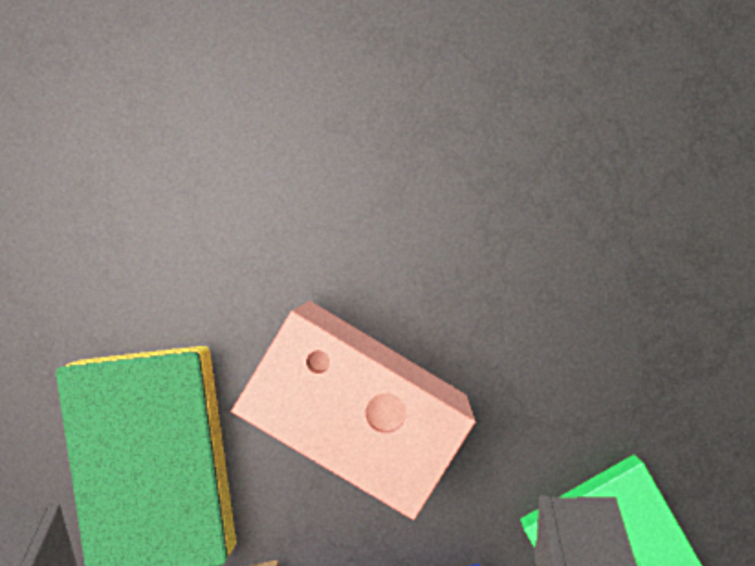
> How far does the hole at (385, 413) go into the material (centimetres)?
0.6
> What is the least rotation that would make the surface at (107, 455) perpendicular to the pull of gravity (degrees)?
0
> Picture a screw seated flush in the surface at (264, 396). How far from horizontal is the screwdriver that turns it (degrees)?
90
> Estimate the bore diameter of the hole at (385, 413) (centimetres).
1.6
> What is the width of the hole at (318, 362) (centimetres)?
1.0
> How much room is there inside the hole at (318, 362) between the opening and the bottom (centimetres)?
1.0
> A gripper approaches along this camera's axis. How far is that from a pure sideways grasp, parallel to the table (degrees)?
86
